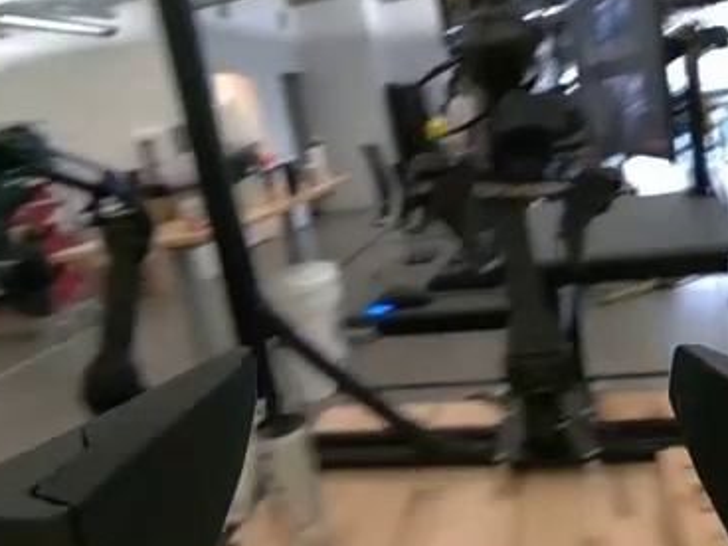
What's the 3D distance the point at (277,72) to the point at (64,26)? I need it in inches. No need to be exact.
65 in
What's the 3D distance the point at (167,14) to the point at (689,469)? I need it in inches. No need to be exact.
28 in
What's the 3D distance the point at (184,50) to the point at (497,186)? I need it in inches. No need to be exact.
17 in
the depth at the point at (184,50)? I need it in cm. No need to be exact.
75 cm
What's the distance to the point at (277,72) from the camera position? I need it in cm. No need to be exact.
548 cm
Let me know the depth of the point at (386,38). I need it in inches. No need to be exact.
213 in
